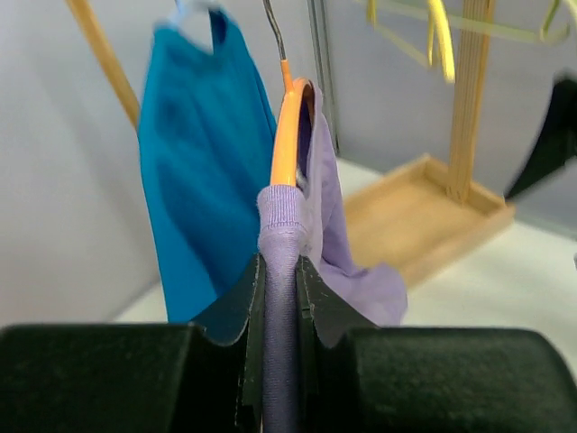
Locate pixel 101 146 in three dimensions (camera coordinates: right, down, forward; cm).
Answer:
(-31.3, -12.1, 57.9)

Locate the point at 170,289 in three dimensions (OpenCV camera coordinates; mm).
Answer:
(-95, 55, 281)

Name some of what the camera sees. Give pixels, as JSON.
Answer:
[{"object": "orange hanger", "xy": [287, 135]}]

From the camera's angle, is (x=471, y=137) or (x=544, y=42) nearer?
(x=544, y=42)

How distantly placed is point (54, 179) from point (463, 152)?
72.3cm

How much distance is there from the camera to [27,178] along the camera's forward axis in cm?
51.6

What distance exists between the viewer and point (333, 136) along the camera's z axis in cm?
100.7

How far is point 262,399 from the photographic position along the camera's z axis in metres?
0.097

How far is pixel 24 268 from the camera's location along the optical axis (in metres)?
0.559

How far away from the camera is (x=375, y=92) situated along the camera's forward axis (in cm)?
83.4

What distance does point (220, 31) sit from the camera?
18.31 inches

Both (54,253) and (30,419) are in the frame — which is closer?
(30,419)

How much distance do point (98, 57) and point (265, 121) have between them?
0.751 feet

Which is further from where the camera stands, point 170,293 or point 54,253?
point 54,253

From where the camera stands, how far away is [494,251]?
2.170 ft

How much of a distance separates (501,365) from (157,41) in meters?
0.349

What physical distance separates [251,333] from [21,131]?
577mm

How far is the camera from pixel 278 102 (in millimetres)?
840
